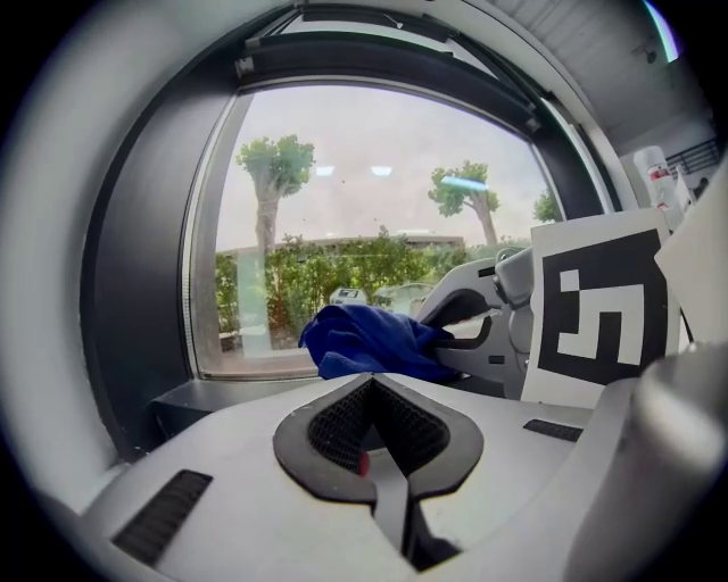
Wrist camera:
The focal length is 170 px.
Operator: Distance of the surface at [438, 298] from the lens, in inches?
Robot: 5.9
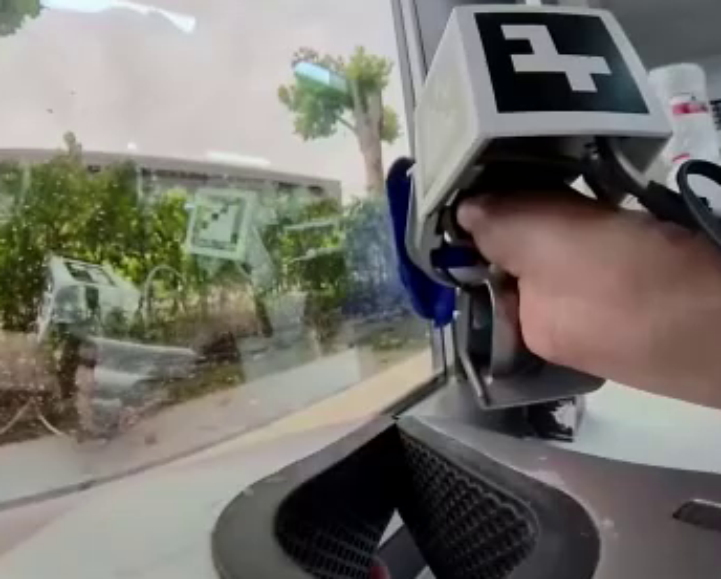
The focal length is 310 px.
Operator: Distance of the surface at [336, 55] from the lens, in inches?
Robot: 10.2
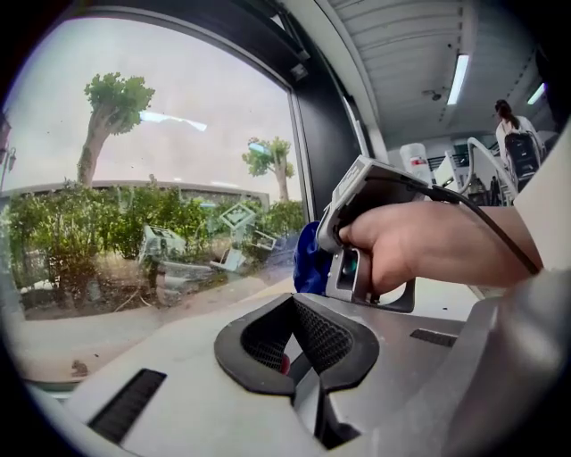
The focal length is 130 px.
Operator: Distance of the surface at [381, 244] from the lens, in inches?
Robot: 3.6
